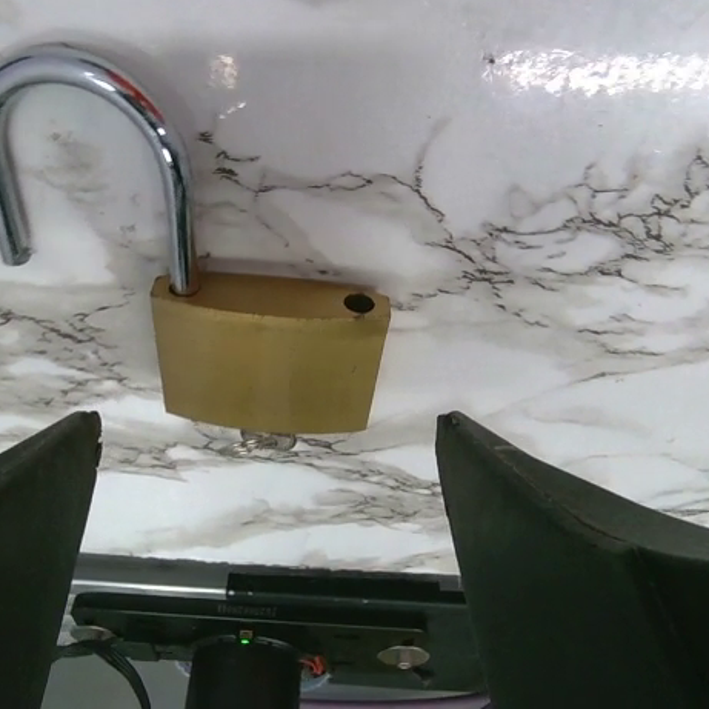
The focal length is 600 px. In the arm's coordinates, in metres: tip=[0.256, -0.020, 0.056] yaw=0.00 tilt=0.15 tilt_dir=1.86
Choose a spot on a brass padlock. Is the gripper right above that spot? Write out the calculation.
Brass padlock: at (266, 354)
Where the gripper would land: (274, 348)
Gap right in the picture ≈ -0.003 m
Gap up in the picture ≈ -0.003 m
Picture right, in the arm's axes = (cos(yaw), sin(yaw)) = (cos(0.00), sin(0.00)) = (1.000, 0.000)
Picture up, in the arm's axes = (-sin(yaw), cos(yaw)) = (0.000, 1.000)
Move = gap right * picture right + gap up * picture up = -0.003 * (1.000, 0.000) + (-0.003) * (0.000, 1.000) = (-0.003, -0.003) m
Target = tip + move = (0.256, -0.020) + (-0.003, -0.003) = (0.253, -0.023) m
Distance to move = sqrt((-0.003)^2 + (-0.003)^2) = 0.004 m
Lined up (within 0.02 m)? 0.004 < 0.02, so yes
